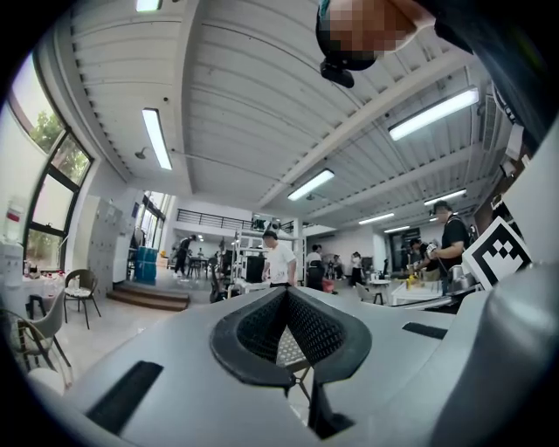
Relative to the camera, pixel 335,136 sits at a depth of 147 cm.
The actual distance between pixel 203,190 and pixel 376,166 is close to 396 cm.
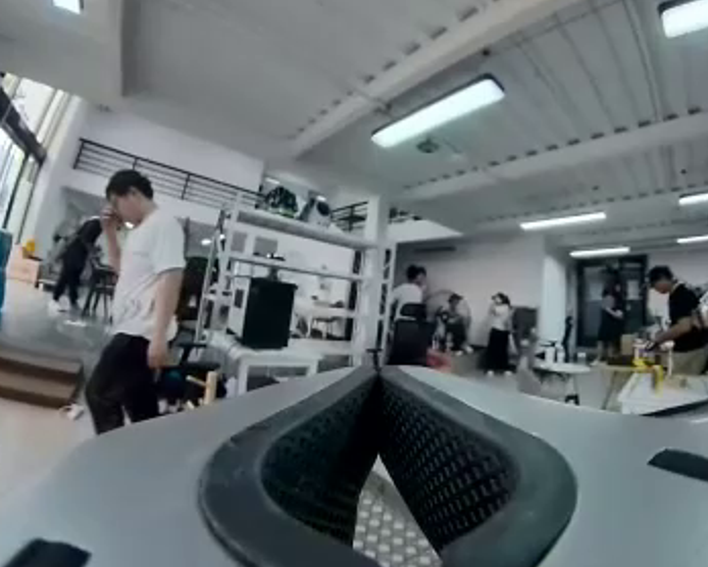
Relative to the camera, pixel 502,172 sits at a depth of 305 cm.
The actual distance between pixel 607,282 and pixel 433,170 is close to 489 cm.
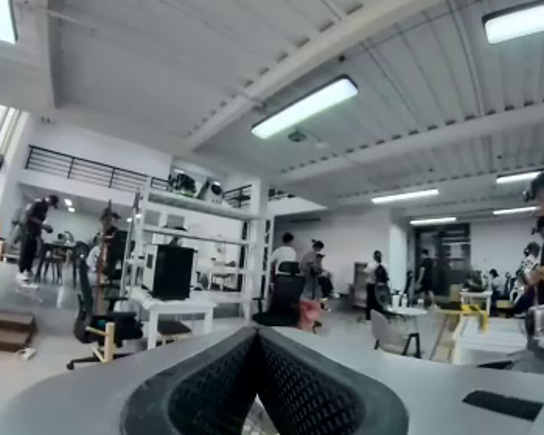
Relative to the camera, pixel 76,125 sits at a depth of 228 cm.
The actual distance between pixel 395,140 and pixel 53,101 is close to 421 cm.
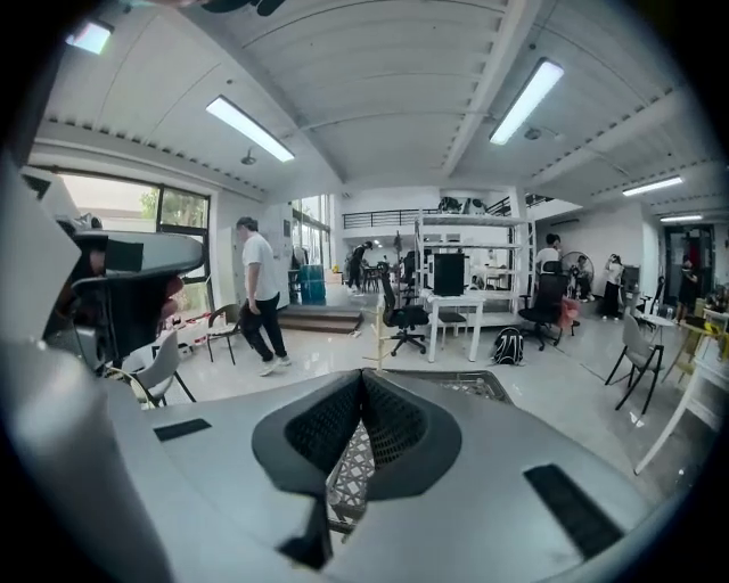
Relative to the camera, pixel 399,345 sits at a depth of 201 cm.
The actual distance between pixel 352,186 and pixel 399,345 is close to 283 cm.
